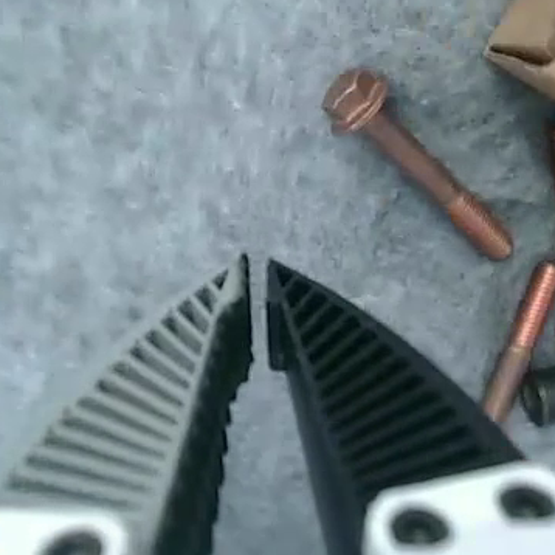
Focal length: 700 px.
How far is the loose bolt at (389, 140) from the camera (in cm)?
20.1
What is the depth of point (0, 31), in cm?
18.0
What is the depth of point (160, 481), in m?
0.082
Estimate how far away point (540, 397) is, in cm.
20.4
